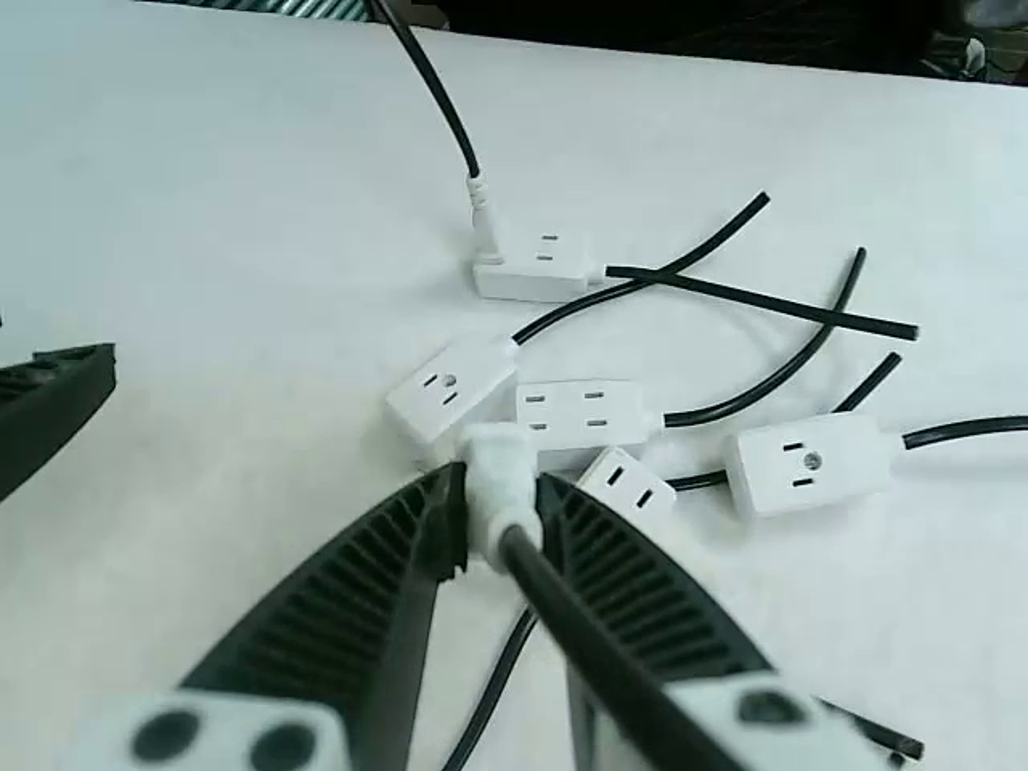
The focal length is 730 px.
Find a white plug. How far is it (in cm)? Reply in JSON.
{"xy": [575, 418], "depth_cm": 26.5}
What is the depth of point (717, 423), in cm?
28.0
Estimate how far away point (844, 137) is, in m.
0.352
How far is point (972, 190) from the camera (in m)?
0.324
